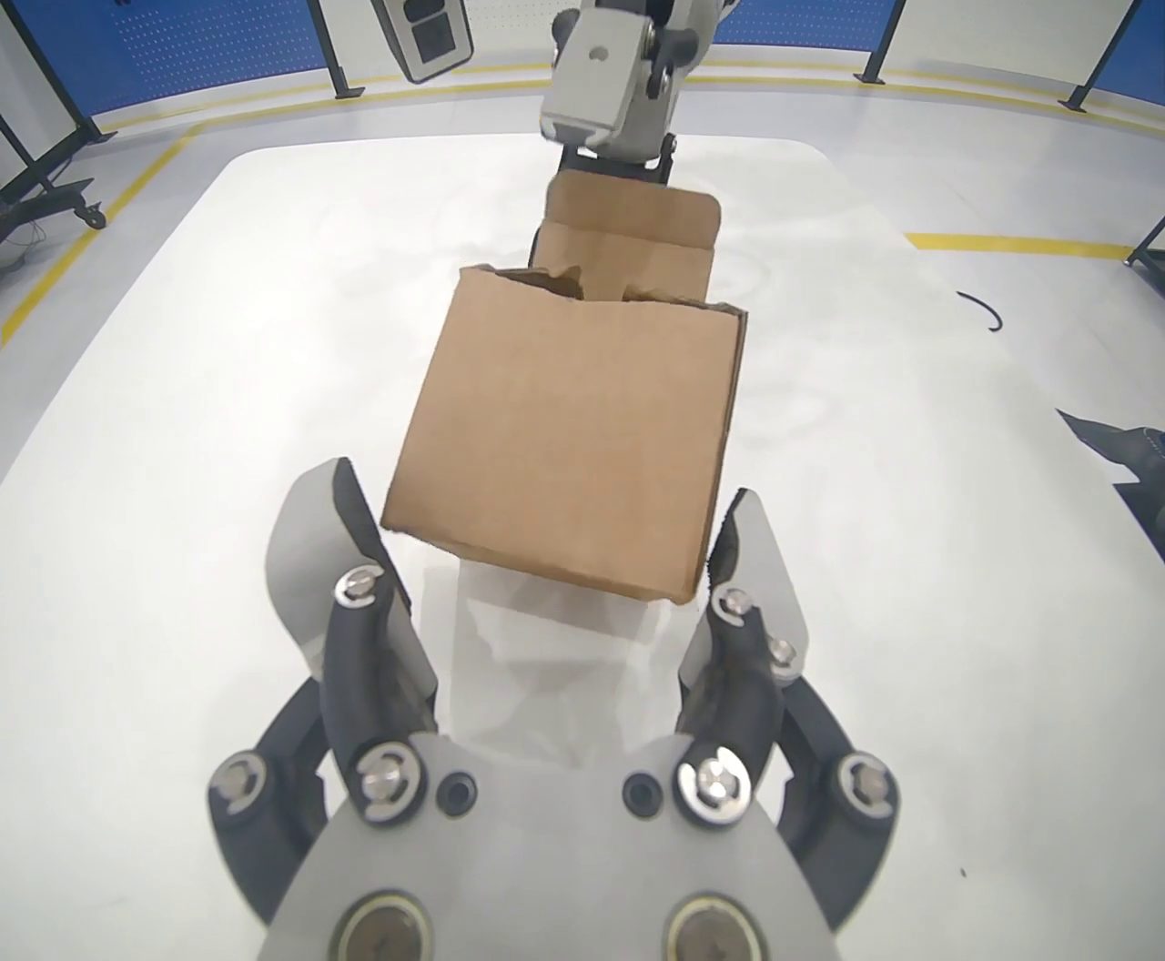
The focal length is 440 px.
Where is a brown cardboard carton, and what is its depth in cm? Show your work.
Location: (568, 431)
Edges: (438, 342), (730, 410)
Size in the image = sqrt((730 - 438)^2 + (410 - 342)^2) = 300 px
True size ≈ 8.4 cm
Depth = focal length * true size / size in the image = 440 * 8.4 / 300 = 12.3 cm
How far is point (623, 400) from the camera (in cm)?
11.8
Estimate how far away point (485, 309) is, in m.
0.127
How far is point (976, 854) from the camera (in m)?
0.128
